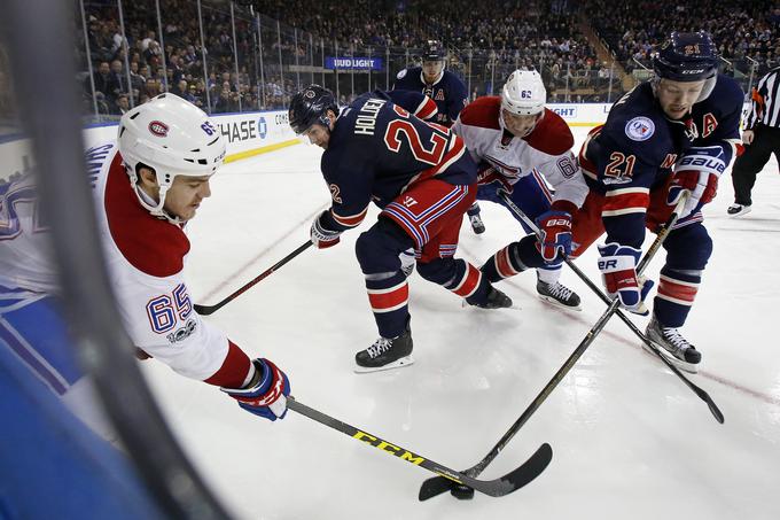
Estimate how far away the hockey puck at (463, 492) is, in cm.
132.7
